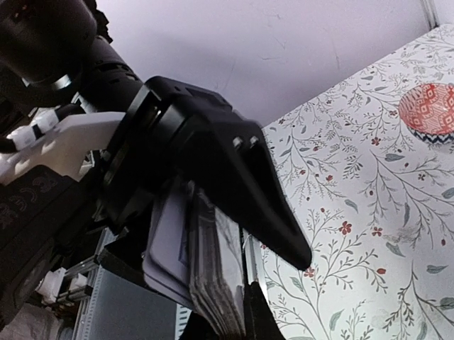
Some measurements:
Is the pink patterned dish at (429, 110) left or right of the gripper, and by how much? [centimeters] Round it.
33 to the right
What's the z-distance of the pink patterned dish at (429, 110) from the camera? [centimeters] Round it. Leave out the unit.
29
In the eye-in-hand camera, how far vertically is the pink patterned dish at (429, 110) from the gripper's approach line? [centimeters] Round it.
5 up
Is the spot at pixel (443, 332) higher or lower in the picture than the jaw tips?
lower
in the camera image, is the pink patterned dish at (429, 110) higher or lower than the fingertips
higher
